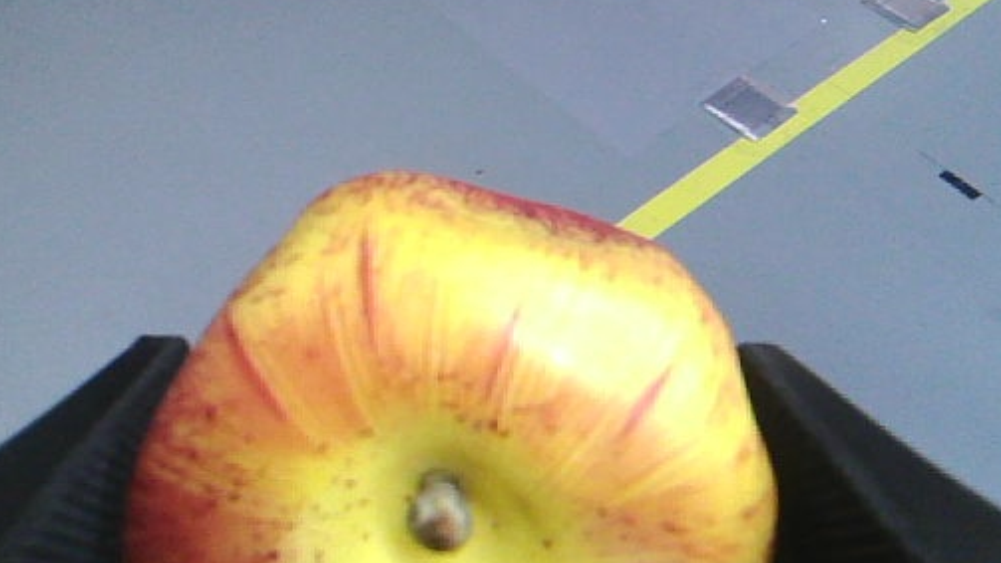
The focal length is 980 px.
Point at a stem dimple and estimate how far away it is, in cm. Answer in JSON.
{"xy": [440, 524], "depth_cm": 9.8}
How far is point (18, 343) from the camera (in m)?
1.343
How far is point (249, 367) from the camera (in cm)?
10.1
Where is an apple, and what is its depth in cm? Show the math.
Position in the image: (458, 444)
Edges: (152, 422), (753, 422)
Apparent size = 753 - 152 = 601 px
Real size ≈ 6.3 cm
Depth = focal length × real size / apparent size = 980 × 6.3 / 601 = 10.3 cm
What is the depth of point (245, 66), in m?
1.731
